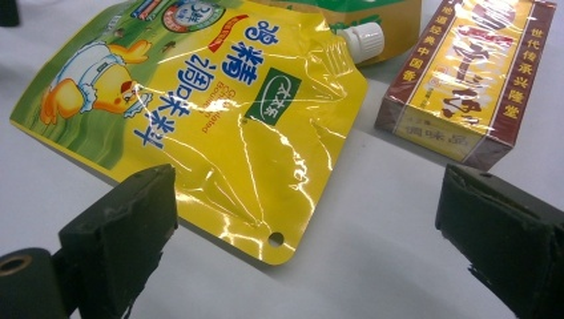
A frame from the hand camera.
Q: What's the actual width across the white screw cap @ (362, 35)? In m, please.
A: 0.020
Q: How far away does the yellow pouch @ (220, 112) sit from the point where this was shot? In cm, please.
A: 15.5
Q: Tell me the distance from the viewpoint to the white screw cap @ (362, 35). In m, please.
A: 0.162
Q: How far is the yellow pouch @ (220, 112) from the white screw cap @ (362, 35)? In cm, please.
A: 9.1
